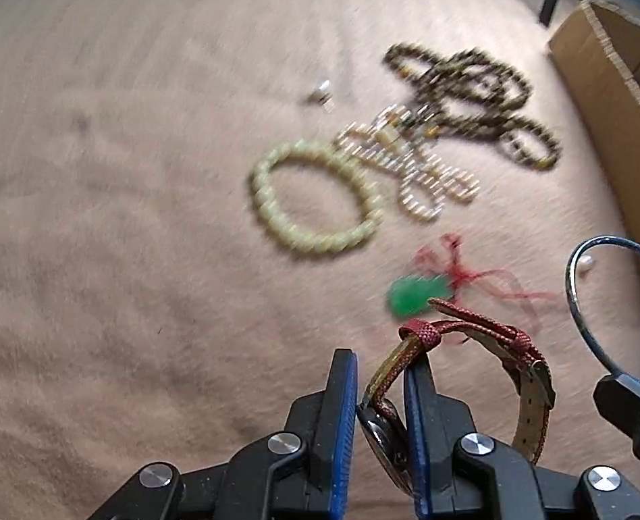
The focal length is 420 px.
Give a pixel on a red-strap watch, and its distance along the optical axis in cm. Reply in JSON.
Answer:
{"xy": [516, 370], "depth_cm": 11.6}

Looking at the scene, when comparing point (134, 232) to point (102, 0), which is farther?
point (102, 0)

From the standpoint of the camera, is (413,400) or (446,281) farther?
(446,281)

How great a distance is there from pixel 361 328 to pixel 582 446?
0.13m

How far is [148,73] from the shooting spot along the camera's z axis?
21.1cm

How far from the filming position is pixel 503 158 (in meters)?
0.23

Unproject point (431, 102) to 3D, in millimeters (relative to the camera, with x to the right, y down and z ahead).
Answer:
(65, -94, 230)

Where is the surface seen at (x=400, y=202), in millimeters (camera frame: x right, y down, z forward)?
(40, -28, 202)

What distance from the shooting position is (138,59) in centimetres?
21.5

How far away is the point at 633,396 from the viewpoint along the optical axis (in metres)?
0.10

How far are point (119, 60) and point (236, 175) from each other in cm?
11.8

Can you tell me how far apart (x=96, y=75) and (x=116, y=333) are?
0.15 m

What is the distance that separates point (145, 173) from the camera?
0.618 feet

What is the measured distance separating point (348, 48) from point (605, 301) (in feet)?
0.73

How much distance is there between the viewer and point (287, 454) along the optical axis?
7.8 centimetres

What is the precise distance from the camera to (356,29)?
0.826ft

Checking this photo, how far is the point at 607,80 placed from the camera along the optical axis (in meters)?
0.21

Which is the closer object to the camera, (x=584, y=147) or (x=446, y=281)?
(x=446, y=281)
